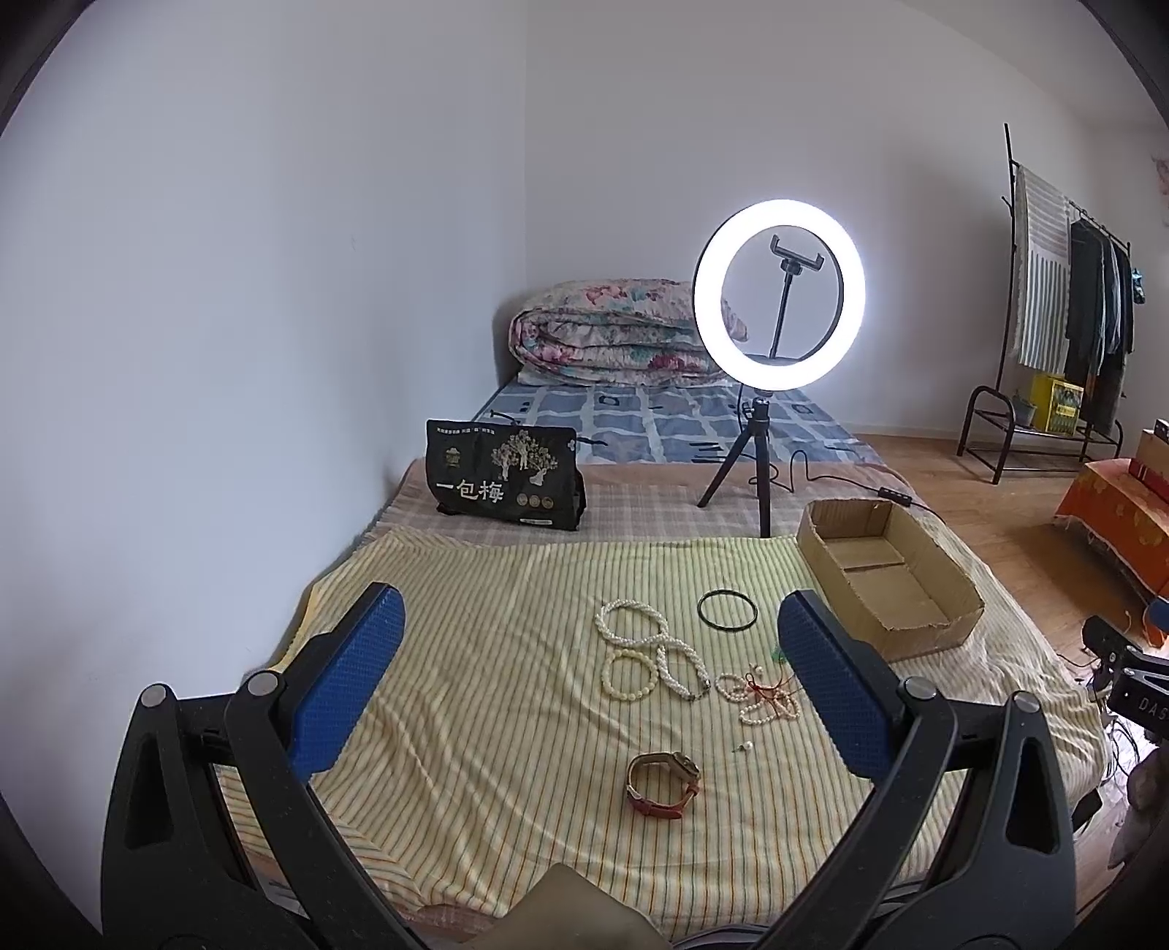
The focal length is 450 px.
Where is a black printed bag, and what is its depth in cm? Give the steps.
Pixel: (505, 481)
Opposite edges: (499, 520), (512, 420)
Size in the image = √((512 − 499)² + (520 − 420)²) = 101 px
Real size ≈ 15.0 cm
Distance from the camera = focal length × real size / size in the image = 450 × 15.0 / 101 = 66.8 cm
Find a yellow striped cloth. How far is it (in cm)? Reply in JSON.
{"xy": [476, 658], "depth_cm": 41.9}
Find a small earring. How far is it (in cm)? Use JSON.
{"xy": [746, 747], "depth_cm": 31.5}
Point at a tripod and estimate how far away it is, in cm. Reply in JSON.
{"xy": [761, 445], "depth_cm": 61.5}
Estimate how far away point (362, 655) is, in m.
0.083
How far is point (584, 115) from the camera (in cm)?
141.1
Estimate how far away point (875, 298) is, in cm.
162.9
